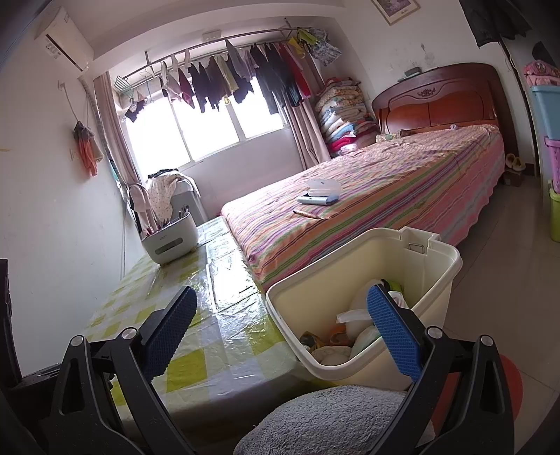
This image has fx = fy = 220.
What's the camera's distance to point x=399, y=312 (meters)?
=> 0.08 meters
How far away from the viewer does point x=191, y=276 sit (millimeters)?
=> 473 millimeters
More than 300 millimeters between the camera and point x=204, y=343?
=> no
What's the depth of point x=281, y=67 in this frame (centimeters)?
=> 214 centimeters
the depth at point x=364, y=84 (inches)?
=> 85 inches
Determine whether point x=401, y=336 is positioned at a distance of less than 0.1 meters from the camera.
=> yes
